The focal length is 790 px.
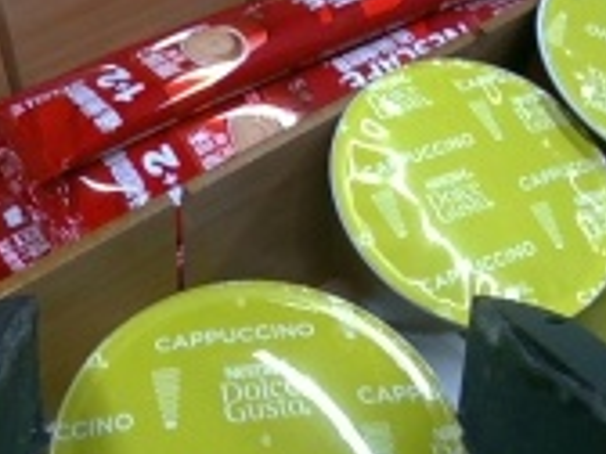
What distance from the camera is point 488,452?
0.089m

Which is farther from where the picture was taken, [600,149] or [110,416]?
[600,149]

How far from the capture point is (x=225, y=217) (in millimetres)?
142

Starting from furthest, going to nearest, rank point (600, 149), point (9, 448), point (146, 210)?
point (600, 149) → point (146, 210) → point (9, 448)

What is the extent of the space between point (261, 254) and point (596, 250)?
0.060 meters

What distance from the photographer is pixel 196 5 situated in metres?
0.202

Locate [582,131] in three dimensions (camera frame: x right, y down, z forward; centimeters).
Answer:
(5.0, -1.7, 15.3)

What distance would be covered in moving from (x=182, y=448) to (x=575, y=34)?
11.5 centimetres

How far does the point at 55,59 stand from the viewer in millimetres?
181

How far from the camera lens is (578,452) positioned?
7.4 centimetres

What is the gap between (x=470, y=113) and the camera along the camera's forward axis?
0.148 m

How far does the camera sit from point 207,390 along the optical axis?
0.283 feet

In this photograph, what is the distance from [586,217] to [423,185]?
0.029 m

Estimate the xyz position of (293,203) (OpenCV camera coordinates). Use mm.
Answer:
(-2, -4, 154)

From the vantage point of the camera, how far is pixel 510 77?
155 millimetres

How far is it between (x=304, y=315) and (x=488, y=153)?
0.064 metres

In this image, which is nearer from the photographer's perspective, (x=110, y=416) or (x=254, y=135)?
(x=110, y=416)

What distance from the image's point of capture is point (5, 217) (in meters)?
0.168

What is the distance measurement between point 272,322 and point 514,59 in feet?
0.334

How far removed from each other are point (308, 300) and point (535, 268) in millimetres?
56

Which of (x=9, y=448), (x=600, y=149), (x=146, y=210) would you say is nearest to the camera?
(x=9, y=448)

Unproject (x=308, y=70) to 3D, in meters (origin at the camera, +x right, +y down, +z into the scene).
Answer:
(0.000, -0.035, 0.182)
